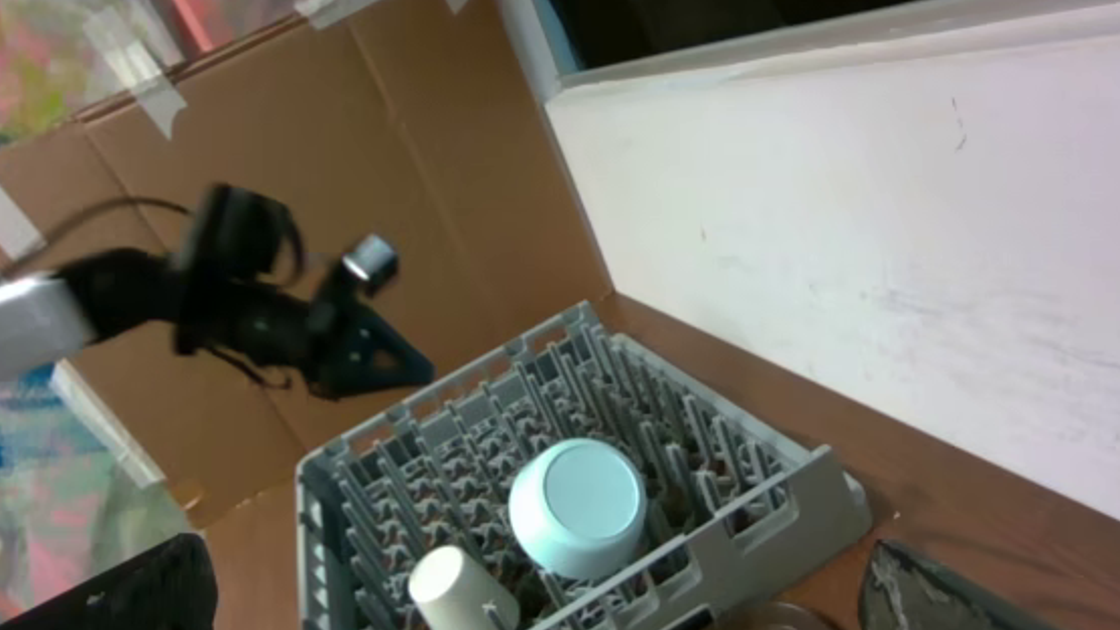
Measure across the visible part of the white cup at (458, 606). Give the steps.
Real size ≈ 6.5 cm
Edge pixels: (432, 628), (492, 578)
Size in the image = √((492 − 432)² + (628 − 578)²) = 78 px
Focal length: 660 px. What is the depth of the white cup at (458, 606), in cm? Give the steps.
Distance from the camera = focal length × real size ÷ size in the image = 660 × 6.5 ÷ 78 = 55.0 cm
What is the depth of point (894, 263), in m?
0.555
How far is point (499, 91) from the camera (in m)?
1.014
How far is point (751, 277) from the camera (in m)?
0.770
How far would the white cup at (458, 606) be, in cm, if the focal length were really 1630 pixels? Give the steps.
Distance from the camera = focal length × real size ÷ size in the image = 1630 × 6.5 ÷ 78 = 135.8 cm
